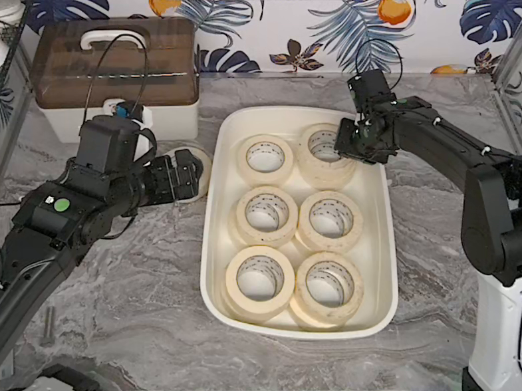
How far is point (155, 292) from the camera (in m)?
0.895
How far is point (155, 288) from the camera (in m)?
0.898
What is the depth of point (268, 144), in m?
1.062
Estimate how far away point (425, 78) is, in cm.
123.9
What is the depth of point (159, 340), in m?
0.843
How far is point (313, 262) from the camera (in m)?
0.853
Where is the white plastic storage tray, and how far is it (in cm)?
(295, 243), 93.2 cm
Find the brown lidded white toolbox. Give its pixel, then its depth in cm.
(157, 68), 93.4 cm
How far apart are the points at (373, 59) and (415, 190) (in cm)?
36.4
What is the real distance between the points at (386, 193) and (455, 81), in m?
0.466
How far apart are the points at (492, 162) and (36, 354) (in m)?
0.761
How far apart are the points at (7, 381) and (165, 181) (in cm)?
46.2
